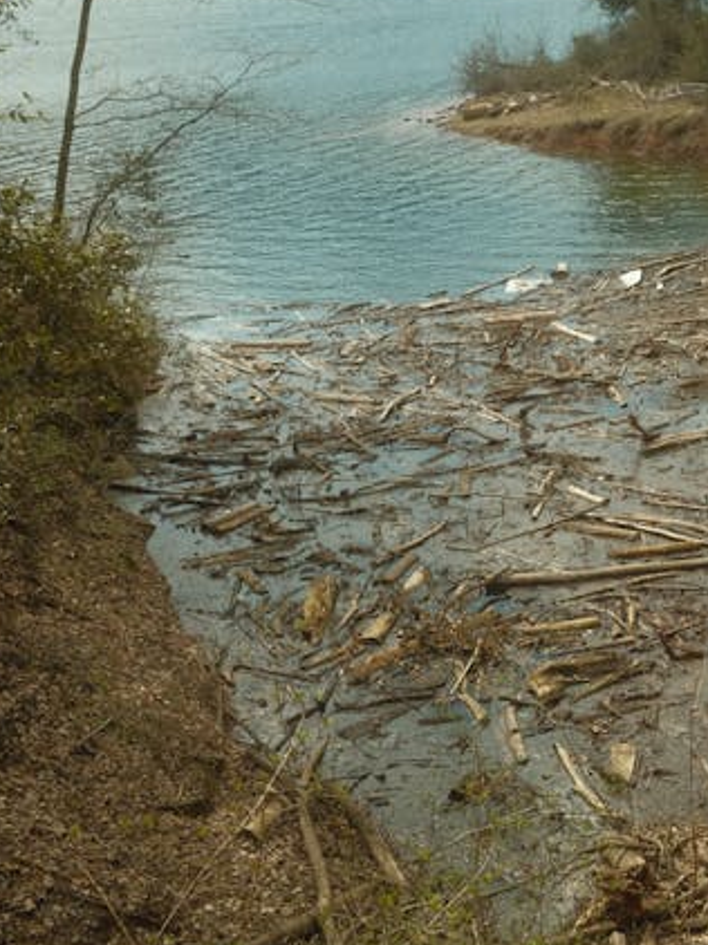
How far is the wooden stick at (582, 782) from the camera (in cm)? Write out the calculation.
Endpoints: (554, 743), (607, 816)
Actual size ≈ 41.0 cm
Size in the image = sqrt((607 - 554)^2 + (816 - 743)^2) = 90 px
Focal length ≈ 1440 px
Depth = focal length * actual size / size in the image = 1440 * 41.0 / 90 = 656.0 cm
